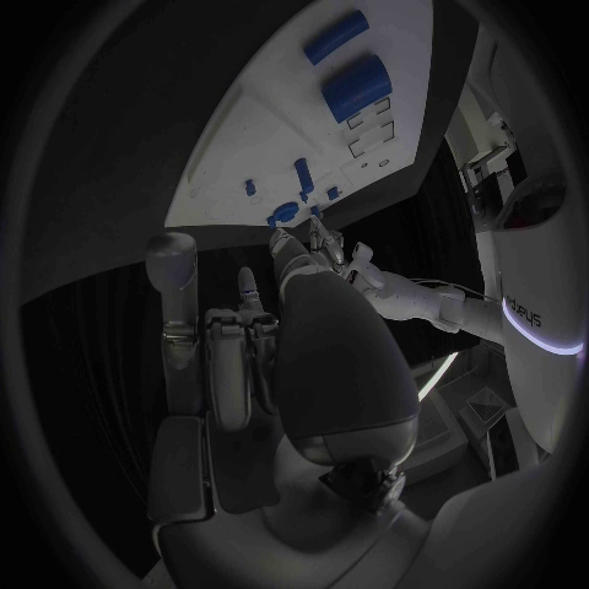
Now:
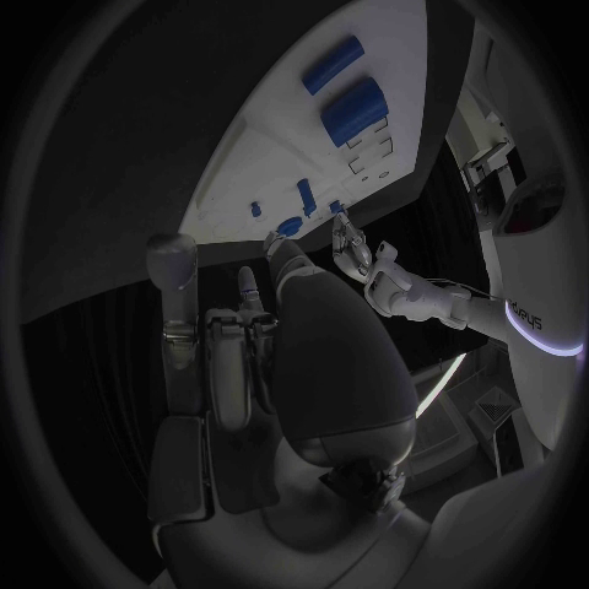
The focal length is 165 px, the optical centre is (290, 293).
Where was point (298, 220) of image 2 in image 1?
[295, 205]
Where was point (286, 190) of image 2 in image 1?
[283, 170]
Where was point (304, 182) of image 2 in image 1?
[302, 162]
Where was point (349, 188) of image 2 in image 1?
[347, 174]
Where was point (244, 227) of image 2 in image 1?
[238, 209]
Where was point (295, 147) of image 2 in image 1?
[293, 123]
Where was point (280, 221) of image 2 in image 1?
[276, 205]
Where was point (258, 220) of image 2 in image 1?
[253, 202]
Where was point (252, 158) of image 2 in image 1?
[248, 130]
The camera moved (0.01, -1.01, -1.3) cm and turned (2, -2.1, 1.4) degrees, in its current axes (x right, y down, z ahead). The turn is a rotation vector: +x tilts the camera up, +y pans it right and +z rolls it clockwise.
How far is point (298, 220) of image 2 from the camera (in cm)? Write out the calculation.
In image 1: (295, 205)
Lens distortion: too large to triangulate
Depth ≈ 36.4 cm
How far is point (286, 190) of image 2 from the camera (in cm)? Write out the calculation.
In image 1: (283, 170)
Lens distortion: too large to triangulate
Depth ≈ 22.6 cm
